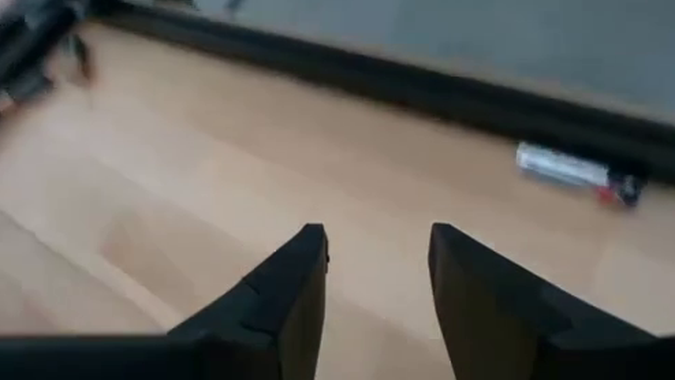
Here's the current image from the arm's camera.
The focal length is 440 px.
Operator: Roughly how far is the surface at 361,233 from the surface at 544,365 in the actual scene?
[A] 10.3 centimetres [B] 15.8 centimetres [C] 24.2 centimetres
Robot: [B] 15.8 centimetres
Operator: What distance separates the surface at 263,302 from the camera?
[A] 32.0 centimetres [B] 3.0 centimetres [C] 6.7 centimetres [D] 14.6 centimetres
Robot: [C] 6.7 centimetres
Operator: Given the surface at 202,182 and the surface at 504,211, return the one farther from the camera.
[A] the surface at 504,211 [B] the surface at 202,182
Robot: [B] the surface at 202,182
